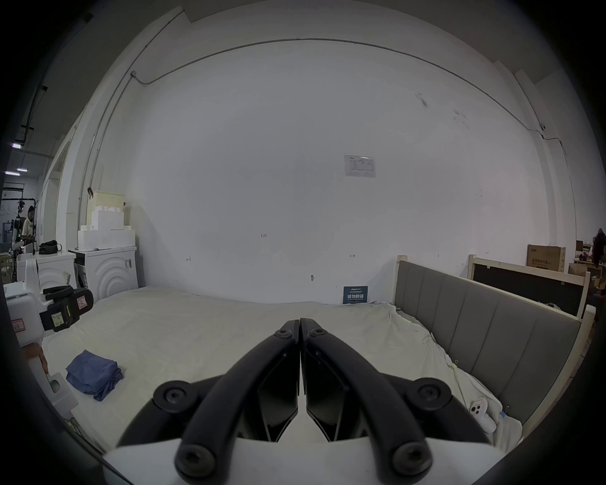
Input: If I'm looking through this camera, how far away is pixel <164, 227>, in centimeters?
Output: 125.6
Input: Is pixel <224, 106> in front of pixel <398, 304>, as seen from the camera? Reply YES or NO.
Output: NO
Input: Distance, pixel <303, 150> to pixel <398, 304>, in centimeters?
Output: 123.5
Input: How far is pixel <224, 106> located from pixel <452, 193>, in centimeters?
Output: 212.5
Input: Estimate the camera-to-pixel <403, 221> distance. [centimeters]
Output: 118.5
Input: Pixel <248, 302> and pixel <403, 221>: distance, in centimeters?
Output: 126.1
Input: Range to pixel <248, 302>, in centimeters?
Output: 116.4
